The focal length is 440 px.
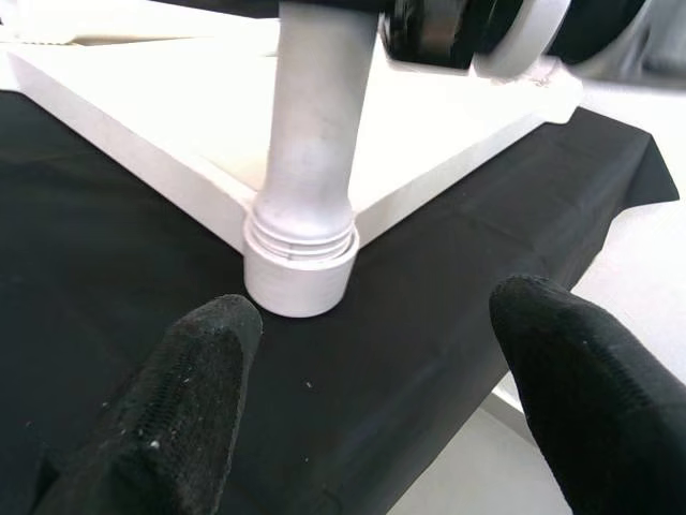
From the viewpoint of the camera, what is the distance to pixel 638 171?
2.047ft

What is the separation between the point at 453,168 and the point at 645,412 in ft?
1.08

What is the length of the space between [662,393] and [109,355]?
0.655ft

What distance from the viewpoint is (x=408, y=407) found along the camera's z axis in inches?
8.38

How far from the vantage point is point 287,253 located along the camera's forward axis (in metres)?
0.19

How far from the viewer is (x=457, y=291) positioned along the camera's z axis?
272mm

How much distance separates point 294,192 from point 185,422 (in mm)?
124

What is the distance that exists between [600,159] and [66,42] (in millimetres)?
560

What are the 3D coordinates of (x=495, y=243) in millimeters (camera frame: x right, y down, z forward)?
(113, -10, 324)

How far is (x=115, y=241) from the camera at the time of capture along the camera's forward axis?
0.24 metres

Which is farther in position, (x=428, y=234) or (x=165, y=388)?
(x=428, y=234)

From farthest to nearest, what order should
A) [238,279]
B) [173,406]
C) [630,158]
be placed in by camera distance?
[630,158] → [238,279] → [173,406]

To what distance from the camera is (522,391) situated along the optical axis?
0.09 meters

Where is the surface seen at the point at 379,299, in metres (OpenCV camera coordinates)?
(0.021, 0.025, 0.251)

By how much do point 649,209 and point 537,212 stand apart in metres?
0.41

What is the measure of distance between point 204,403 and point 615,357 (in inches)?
2.48

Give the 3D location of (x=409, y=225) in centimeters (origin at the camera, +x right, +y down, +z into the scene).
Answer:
(4.7, -2.2, 31.4)

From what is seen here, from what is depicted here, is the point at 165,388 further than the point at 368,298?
No

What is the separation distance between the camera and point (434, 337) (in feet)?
0.79

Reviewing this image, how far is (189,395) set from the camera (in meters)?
0.07

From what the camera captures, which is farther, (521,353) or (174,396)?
(521,353)

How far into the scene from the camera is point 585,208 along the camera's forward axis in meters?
0.41

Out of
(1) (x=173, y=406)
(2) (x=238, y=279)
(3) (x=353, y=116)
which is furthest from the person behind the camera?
(2) (x=238, y=279)
